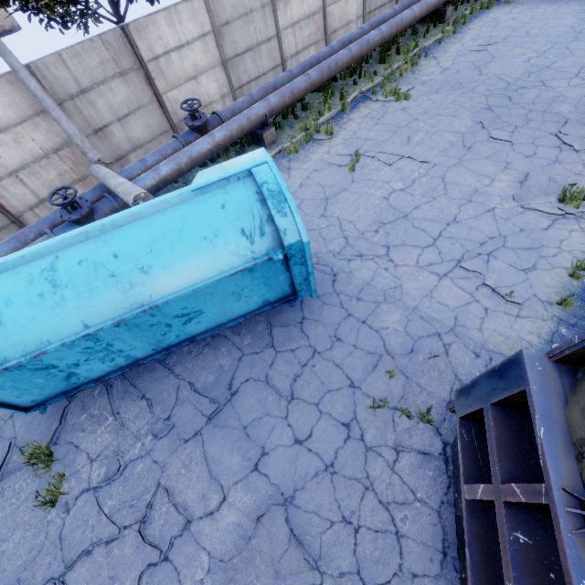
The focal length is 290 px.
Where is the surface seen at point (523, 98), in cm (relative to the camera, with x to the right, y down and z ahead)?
(733, -617, 929)

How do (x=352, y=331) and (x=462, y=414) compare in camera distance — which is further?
(x=352, y=331)

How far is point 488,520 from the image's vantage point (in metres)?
3.08

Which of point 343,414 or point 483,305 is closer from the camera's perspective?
point 343,414

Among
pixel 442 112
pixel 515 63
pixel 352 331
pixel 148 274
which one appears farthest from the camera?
pixel 515 63

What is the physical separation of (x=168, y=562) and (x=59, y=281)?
4.18 m

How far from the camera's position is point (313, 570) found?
3762 millimetres

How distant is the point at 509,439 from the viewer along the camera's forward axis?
2.87 meters

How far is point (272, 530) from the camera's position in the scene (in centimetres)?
395

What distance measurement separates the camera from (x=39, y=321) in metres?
4.00

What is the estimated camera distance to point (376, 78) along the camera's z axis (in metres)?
12.1

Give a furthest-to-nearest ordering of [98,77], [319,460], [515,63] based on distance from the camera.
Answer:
[515,63]
[98,77]
[319,460]

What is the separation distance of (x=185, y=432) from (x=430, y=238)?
20.9 feet

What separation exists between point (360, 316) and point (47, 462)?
241 inches

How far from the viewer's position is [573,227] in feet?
20.1

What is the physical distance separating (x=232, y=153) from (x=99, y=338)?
332 inches

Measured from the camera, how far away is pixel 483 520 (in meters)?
3.08

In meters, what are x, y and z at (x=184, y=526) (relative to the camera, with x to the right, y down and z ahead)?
(-1.57, 3.40, 4.25)

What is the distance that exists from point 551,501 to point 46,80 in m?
12.4

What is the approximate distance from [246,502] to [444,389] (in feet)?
11.5

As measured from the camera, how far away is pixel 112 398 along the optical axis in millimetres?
5699

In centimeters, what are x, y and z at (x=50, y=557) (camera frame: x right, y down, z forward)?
(-360, 394, 435)

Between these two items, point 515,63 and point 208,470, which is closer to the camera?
point 208,470
